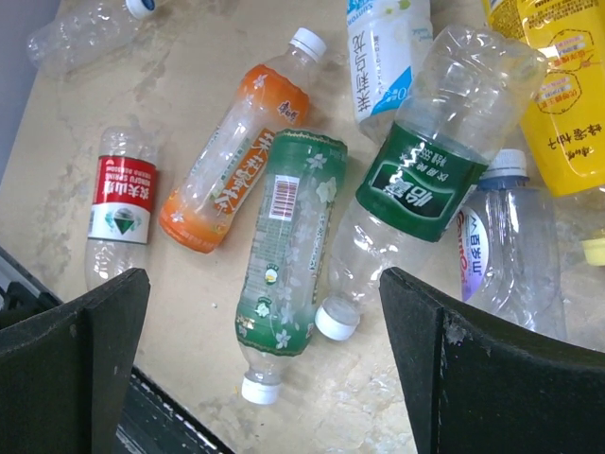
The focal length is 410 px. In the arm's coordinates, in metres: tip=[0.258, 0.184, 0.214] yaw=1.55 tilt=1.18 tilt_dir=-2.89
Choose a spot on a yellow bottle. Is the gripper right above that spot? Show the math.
Yellow bottle: at (584, 123)
Where the gripper would land: (407, 295)
Offset right in the picture ≈ 0.118 m
Offset up in the picture ≈ 0.090 m
Picture right, in the arm's axes = (cos(yaw), sin(yaw)) = (cos(1.55), sin(1.55)) = (0.021, 1.000)
Picture up, in the arm's axes = (-sin(yaw), cos(yaw)) = (-1.000, 0.021)
Move = offset right * picture right + offset up * picture up = 0.118 * (0.021, 1.000) + 0.090 * (-1.000, 0.021) = (-0.088, 0.120) m
Target = tip + move = (0.258, 0.184) + (-0.088, 0.120) = (0.170, 0.304) m
Distance to move = sqrt((-0.088)^2 + 0.120^2) = 0.149 m
Lined up (within 0.02 m)? 0.149 >= 0.02, so no
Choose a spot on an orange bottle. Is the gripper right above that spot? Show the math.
Orange bottle: at (272, 99)
Where the gripper would land: (407, 295)
Offset right in the picture ≈ -0.082 m
Offset up in the picture ≈ 0.160 m
Picture right, in the arm's axes = (cos(yaw), sin(yaw)) = (cos(1.55), sin(1.55)) = (0.021, 1.000)
Picture up, in the arm's axes = (-sin(yaw), cos(yaw)) = (-1.000, 0.021)
Move = offset right * picture right + offset up * picture up = -0.082 * (0.021, 1.000) + 0.160 * (-1.000, 0.021) = (-0.162, -0.079) m
Target = tip + move = (0.258, 0.184) + (-0.162, -0.079) = (0.096, 0.105) m
Distance to move = sqrt((-0.162)^2 + (-0.079)^2) = 0.180 m
Lined up (within 0.02 m)? 0.180 >= 0.02, so no
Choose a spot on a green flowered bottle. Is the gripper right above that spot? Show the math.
Green flowered bottle: at (275, 316)
Where the gripper would land: (407, 295)
Offset right in the picture ≈ -0.082 m
Offset up in the picture ≈ -0.015 m
Picture right, in the arm's axes = (cos(yaw), sin(yaw)) = (cos(1.55), sin(1.55)) = (0.021, 1.000)
Picture up, in the arm's axes = (-sin(yaw), cos(yaw)) = (-1.000, 0.021)
Move = offset right * picture right + offset up * picture up = -0.082 * (0.021, 1.000) + (-0.015) * (-1.000, 0.021) = (0.013, -0.082) m
Target = tip + move = (0.258, 0.184) + (0.013, -0.082) = (0.271, 0.102) m
Distance to move = sqrt(0.013^2 + (-0.082)^2) = 0.083 m
Lined up (within 0.02 m)? 0.083 >= 0.02, so no
